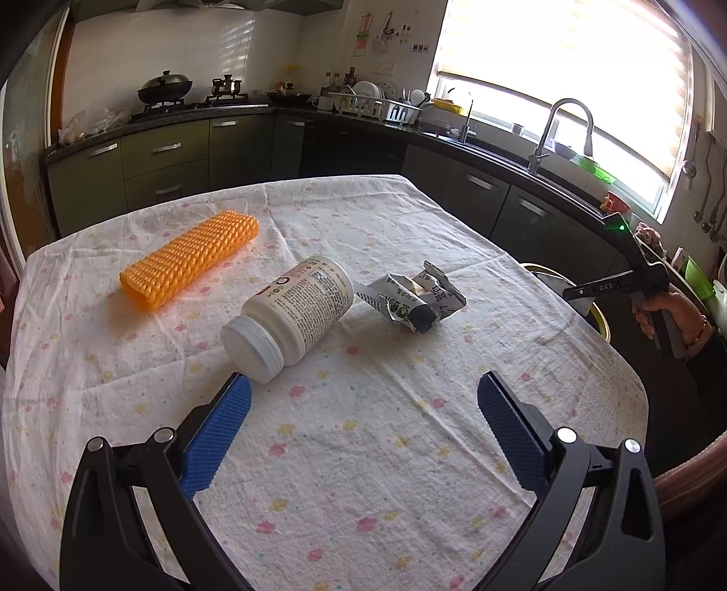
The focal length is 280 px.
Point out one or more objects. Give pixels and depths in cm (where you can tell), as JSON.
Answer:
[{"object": "table", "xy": [364, 478], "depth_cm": 12.3}, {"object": "orange foam net sleeve", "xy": [191, 264]}, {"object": "white pill bottle", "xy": [291, 318], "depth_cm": 14.4}, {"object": "sink tap", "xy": [544, 135], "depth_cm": 83.8}, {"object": "crumpled printed wrapper", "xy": [414, 300], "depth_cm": 19.1}]

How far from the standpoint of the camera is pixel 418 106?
48.04 inches

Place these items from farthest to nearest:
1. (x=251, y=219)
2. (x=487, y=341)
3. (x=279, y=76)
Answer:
(x=279, y=76), (x=251, y=219), (x=487, y=341)

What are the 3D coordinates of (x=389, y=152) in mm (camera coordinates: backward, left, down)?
(-960, -109, -560)

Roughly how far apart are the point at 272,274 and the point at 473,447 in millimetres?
205

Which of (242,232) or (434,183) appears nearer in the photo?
(242,232)

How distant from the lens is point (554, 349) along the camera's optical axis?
0.747 ft

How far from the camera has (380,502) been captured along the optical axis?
0.373 ft

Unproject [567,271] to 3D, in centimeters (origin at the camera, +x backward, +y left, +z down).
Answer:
(-69.4, -64.3, -8.8)

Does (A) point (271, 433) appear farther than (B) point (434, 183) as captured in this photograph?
No

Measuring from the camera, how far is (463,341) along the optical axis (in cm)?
21.5

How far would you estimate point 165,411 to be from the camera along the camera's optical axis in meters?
0.123

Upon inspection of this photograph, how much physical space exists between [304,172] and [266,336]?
136.6 cm

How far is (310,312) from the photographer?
154mm

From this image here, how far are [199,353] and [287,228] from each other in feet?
0.598

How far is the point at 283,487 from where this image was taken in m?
0.111

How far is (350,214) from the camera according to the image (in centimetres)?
35.9

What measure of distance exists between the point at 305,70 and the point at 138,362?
217.0cm
